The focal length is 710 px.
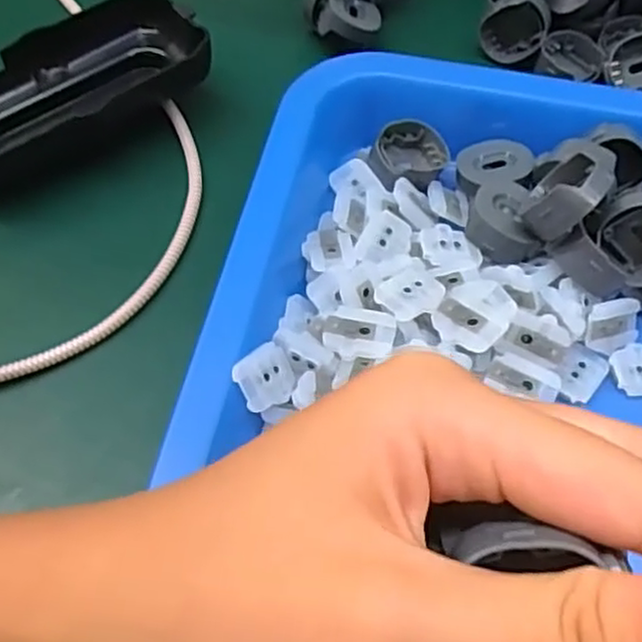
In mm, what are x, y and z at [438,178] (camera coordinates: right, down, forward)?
(45, -55, 275)

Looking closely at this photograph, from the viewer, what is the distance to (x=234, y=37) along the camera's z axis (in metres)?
0.310

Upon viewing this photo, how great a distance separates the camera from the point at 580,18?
12.71 inches

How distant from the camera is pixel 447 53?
0.326m

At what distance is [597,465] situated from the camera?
0.374ft

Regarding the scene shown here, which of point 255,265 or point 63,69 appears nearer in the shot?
point 255,265

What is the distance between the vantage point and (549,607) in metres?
0.104

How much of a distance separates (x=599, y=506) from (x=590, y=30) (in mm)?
276

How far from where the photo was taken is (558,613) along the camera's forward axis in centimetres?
10.3

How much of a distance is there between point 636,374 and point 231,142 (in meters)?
0.177

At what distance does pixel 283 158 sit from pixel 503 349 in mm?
98

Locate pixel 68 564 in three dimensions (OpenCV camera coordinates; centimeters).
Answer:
(-4.6, 4.4, 12.7)

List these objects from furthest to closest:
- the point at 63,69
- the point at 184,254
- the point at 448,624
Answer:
the point at 63,69
the point at 184,254
the point at 448,624

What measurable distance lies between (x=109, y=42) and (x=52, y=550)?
23.2 cm

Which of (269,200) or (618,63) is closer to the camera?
(269,200)

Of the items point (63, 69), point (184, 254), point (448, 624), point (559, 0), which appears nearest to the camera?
point (448, 624)

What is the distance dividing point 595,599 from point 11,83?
10.81 inches

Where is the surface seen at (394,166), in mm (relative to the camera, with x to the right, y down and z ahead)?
(28, -60, 273)

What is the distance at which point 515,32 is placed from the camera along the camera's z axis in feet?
1.040

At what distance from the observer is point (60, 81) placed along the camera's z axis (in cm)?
28.6

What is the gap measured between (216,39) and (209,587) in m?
0.256

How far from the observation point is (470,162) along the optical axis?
0.870ft

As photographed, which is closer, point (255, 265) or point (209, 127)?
point (255, 265)
